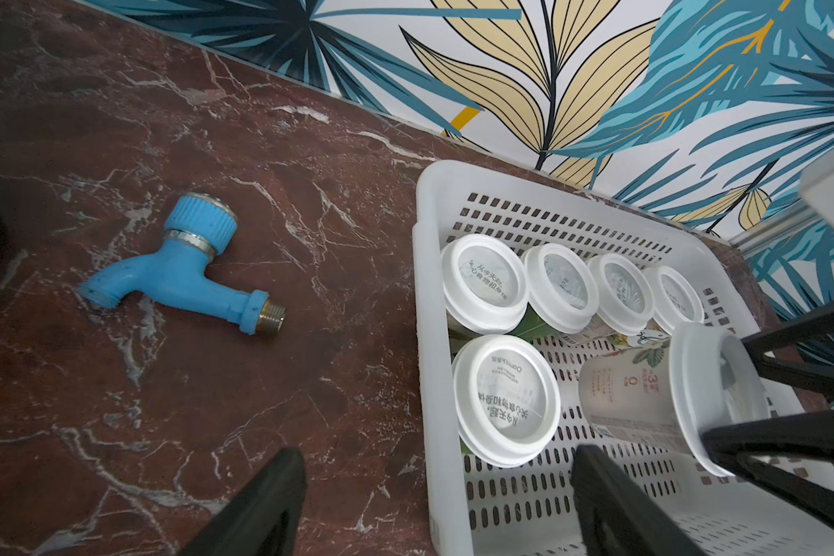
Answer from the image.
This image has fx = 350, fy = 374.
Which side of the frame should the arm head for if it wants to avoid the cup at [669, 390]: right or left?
left

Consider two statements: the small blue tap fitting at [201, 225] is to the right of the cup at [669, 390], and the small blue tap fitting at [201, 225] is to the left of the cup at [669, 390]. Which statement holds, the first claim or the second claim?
the second claim

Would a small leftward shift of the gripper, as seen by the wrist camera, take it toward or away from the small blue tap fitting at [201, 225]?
toward

